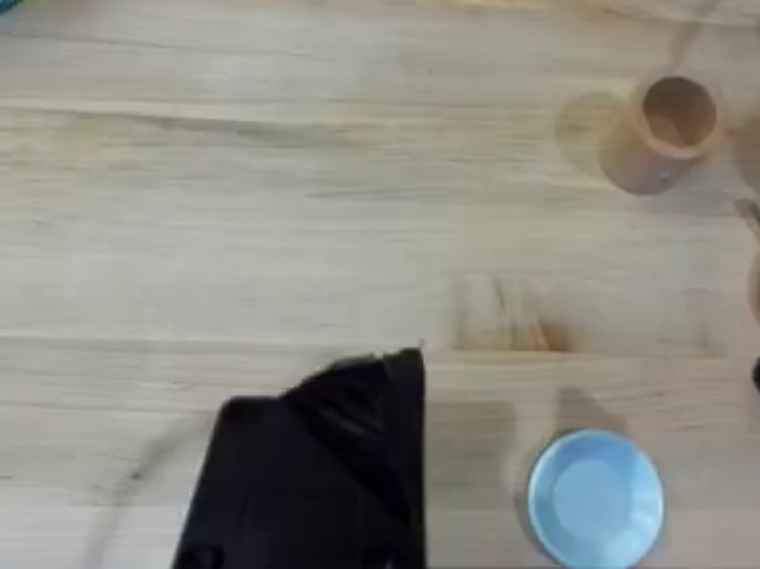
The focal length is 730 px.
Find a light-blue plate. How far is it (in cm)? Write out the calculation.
Pixel: (595, 479)
Edge pixels: (529, 500), (662, 500)
Apparent size = 662 - 529 = 133 px
Actual size ≈ 7.8 cm
Depth = focal length * actual size / apparent size = 730 * 7.8 / 133 = 42.8 cm
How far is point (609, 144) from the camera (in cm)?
45.0
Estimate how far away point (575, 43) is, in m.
0.484
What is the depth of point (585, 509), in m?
0.423
